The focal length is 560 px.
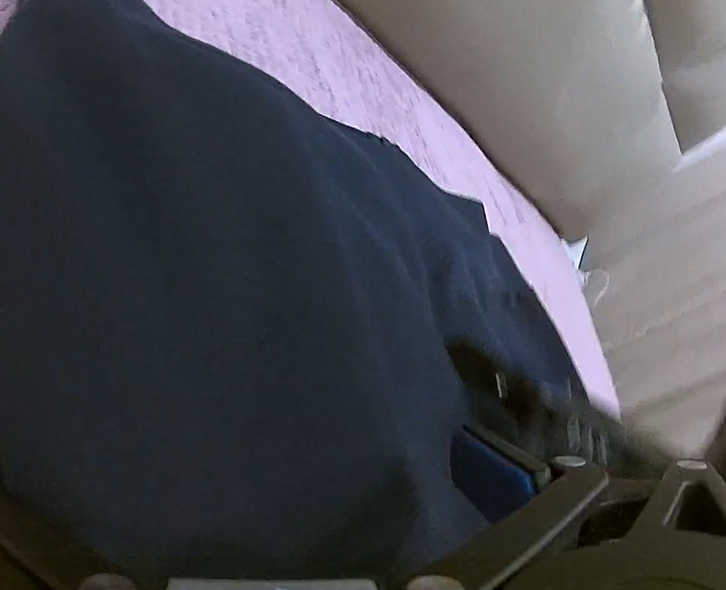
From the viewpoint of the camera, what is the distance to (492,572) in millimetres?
66

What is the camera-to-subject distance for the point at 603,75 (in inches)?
27.50

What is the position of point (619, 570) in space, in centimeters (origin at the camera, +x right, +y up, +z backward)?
(3.6, -3.6, -6.3)

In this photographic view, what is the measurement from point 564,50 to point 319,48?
0.40 metres

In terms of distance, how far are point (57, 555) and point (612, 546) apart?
3.01 inches

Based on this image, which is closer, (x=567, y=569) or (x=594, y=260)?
(x=567, y=569)

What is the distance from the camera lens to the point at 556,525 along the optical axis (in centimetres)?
7.6

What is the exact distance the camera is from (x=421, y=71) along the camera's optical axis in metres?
0.57

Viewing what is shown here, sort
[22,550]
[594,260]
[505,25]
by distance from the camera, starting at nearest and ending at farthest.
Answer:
[22,550] → [505,25] → [594,260]

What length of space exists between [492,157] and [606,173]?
1.066ft

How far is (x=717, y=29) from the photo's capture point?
74.3cm

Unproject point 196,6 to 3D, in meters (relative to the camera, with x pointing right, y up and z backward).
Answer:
(-0.081, 0.148, -0.247)

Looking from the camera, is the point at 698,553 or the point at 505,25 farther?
the point at 505,25

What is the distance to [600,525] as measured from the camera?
0.278ft

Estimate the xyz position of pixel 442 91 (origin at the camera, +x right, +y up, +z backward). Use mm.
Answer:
(97, 233, -613)

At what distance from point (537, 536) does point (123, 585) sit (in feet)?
0.19

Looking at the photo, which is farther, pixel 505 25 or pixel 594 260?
pixel 594 260

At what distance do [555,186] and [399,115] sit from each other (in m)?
0.55

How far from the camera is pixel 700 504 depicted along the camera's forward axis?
83 millimetres

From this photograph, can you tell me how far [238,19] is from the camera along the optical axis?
0.923 ft

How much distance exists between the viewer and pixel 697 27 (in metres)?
0.73

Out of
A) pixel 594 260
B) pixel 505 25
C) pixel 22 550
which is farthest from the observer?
pixel 594 260

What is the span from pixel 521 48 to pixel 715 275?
1.18m
